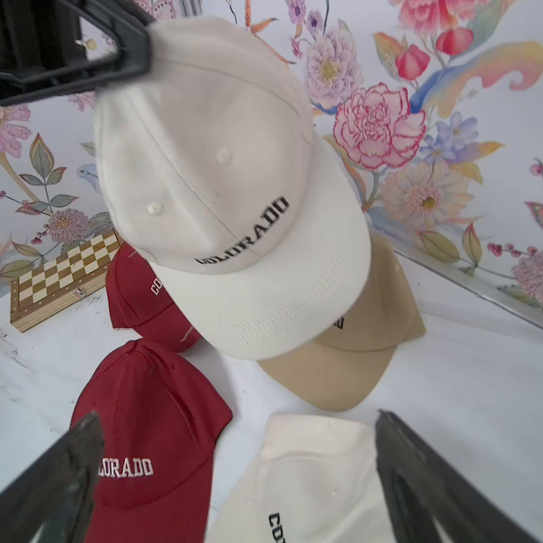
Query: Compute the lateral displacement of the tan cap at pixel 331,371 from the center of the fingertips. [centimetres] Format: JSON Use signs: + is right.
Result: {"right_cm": 11.6}
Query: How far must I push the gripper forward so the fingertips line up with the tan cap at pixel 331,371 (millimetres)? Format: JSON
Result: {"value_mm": 226}
